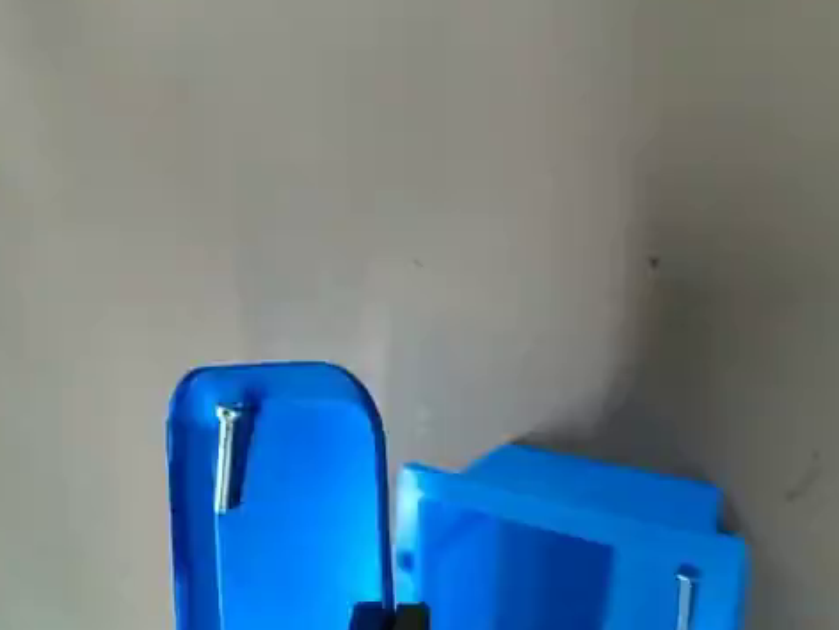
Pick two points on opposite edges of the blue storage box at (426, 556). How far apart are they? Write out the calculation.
Actual size: about 16.0 cm
Edge pixels: (172, 529), (743, 590)
Size in the image = sqrt((743 - 172)^2 + (590 - 529)^2) = 574 px
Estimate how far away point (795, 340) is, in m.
0.244
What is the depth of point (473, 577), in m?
0.292
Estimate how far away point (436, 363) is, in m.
0.312
